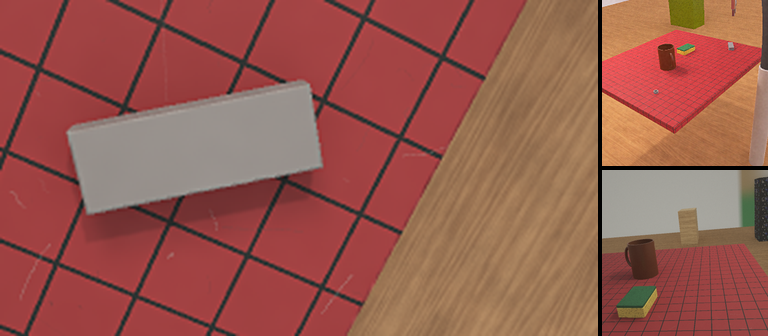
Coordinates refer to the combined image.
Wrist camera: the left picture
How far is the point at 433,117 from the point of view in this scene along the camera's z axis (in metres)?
0.298

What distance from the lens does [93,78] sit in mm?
276

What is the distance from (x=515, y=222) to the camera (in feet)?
3.342

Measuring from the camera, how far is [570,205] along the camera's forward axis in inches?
40.35

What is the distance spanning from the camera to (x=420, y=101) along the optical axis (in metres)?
0.296

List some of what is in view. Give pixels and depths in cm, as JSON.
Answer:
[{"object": "block", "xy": [196, 145], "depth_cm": 26.7}]
